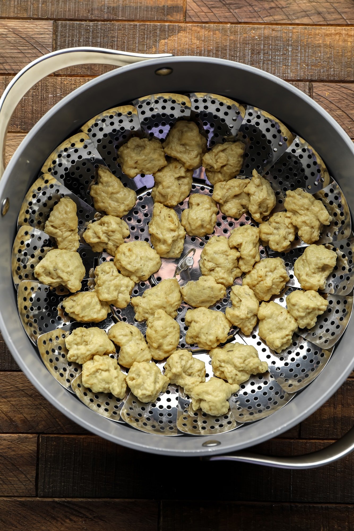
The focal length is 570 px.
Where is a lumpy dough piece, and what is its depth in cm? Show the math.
Position in the image: (236, 362)
Edges: (211, 360), (267, 365)
Size in pixels = sqrt((267 - 211)^2 + (365 - 360)^2) = 56 px
Actual size: about 4.4 cm
Distance = focal length * actual size / size in pixels = 570 * 4.4 / 56 = 44.8 cm
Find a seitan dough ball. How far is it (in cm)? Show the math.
Position in the image: (166, 232)
Edges: (158, 203), (172, 257)
Size in pixels = sqrt((172 - 158)^2 + (257 - 203)^2) = 56 px
Actual size: about 4.5 cm
Distance = focal length * actual size / size in pixels = 570 * 4.5 / 56 = 45.8 cm
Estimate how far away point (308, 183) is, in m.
0.446
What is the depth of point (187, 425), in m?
0.433
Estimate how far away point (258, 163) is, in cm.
46.0
